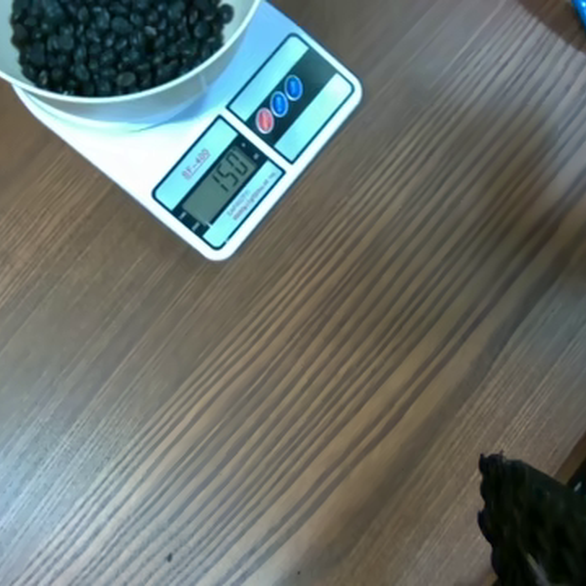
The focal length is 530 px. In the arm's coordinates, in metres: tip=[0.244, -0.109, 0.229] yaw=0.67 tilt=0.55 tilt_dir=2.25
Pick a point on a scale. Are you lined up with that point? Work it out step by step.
Scale: at (207, 165)
Where the gripper would land: (249, 384)
Error right in the picture ≈ -0.027 m
Error up in the picture ≈ 0.135 m
Picture right, in the arm's axes = (cos(yaw), sin(yaw)) = (cos(0.67), sin(0.67)) = (0.784, 0.621)
Picture up, in the arm's axes = (-sin(yaw), cos(yaw)) = (-0.621, 0.784)
Move = error right × picture right + error up × picture up = -0.027 × (0.784, 0.621) + 0.135 × (-0.621, 0.784) = (-0.105, 0.089) m
Goal = tip + move = (0.244, -0.109) + (-0.105, 0.089) = (0.139, -0.020) m
Length of the move = √((-0.105)² + 0.089²) = 0.138 m
Lined up (within 0.02 m)? 0.138 ≥ 0.02, so no
